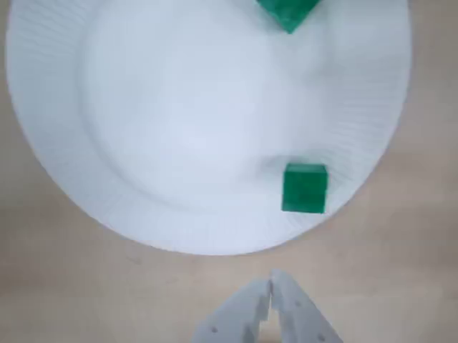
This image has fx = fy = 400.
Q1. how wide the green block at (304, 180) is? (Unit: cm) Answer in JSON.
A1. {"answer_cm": 1.9}

